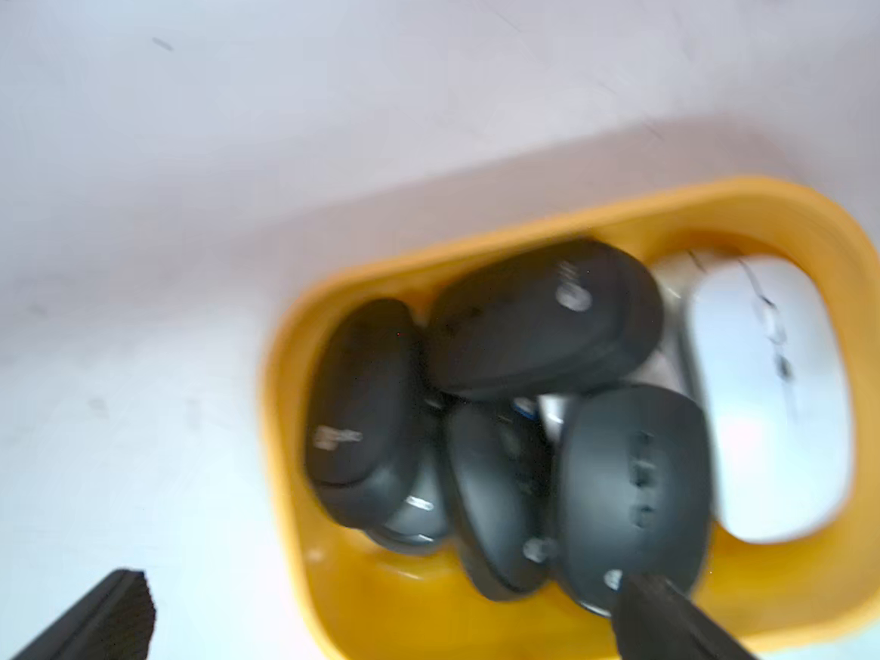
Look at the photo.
If the camera pans steadily, which direction, right or left, keeps the black mouse at (634,458) in view the longest? Format: JSON
Answer: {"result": "right"}
If the image were flipped only top to bottom, which side of the white mouse at (770,382) would the black mouse at (634,458) be on, left or right? Format: JSON
Answer: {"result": "left"}
